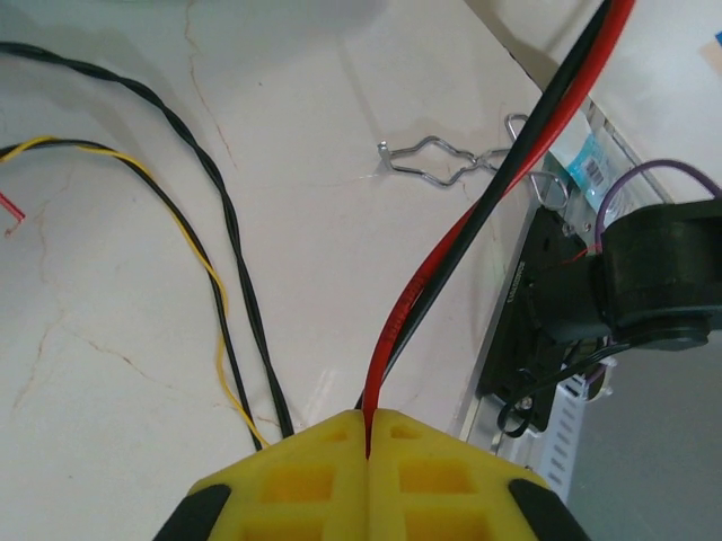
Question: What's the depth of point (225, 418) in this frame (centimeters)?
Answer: 22.4 cm.

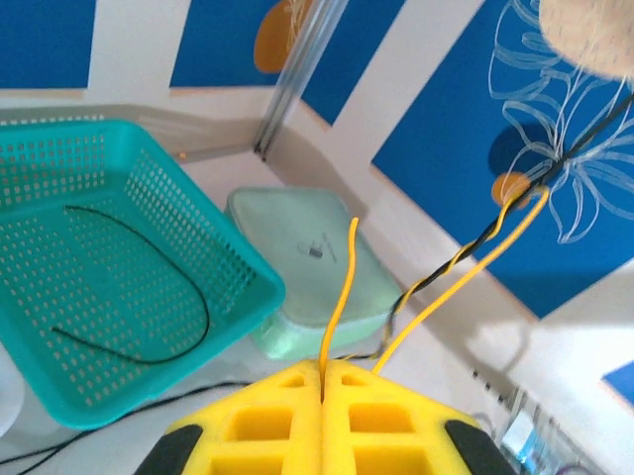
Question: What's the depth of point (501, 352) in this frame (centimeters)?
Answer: 72.4 cm.

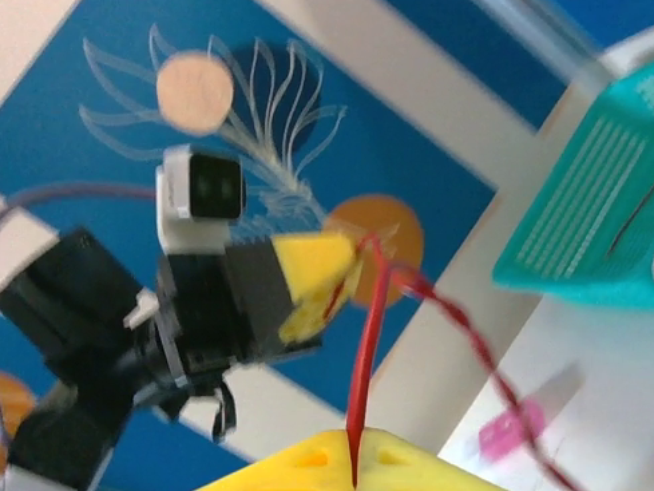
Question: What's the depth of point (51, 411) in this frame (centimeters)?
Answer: 33.8 cm.

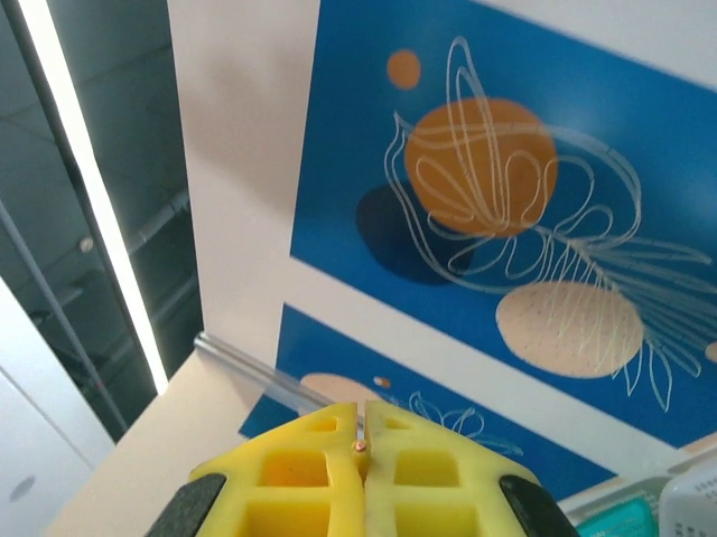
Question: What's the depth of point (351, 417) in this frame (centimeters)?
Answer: 8.4 cm.

